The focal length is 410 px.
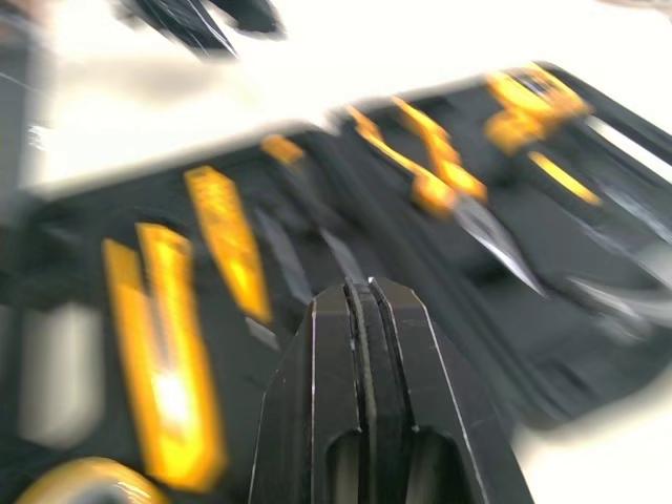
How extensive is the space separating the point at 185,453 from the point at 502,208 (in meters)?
0.184

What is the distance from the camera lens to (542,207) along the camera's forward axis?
0.211 meters

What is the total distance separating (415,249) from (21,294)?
0.616 feet

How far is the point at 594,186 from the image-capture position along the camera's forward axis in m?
0.220

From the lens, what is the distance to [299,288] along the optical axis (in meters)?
0.195

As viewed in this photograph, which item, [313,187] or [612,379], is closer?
[612,379]

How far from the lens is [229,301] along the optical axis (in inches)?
7.59

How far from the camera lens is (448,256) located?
20.1 centimetres

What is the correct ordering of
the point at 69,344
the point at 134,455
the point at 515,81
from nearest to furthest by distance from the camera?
the point at 134,455 < the point at 69,344 < the point at 515,81

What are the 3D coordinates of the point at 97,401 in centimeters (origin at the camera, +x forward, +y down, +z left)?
(17.6, 6.3, 10.3)

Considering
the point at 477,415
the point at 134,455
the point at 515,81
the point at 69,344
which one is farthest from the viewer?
the point at 515,81

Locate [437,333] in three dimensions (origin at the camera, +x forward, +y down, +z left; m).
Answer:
(0.072, 0.014, -0.018)

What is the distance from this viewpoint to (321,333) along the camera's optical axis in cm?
7.0

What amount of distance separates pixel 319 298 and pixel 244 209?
0.164m

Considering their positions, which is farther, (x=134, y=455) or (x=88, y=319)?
(x=88, y=319)

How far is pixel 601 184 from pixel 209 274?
0.214 metres

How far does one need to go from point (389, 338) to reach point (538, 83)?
28.0 centimetres

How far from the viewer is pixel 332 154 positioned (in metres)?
0.246

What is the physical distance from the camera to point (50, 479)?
5.71 inches

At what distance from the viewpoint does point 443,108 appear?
0.897 feet

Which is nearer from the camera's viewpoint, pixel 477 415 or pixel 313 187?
pixel 477 415

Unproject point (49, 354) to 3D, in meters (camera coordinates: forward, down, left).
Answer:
(0.191, 0.047, 0.135)

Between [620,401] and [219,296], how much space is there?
0.551 feet
